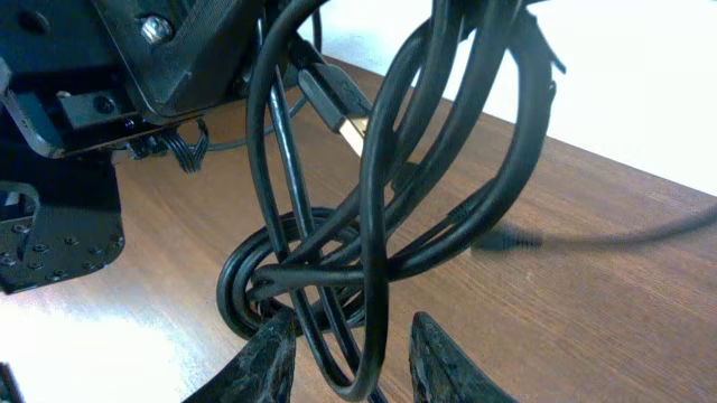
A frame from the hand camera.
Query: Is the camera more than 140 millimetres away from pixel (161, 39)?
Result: no
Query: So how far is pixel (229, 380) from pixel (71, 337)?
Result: approx 660 millimetres
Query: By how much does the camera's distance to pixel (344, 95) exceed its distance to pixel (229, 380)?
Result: Just about 38 millimetres.
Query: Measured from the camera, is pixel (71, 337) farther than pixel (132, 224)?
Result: no
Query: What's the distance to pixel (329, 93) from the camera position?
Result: Estimated at 96 millimetres.
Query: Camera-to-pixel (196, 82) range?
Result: Pixel (196, 82) sits about 107 millimetres away.
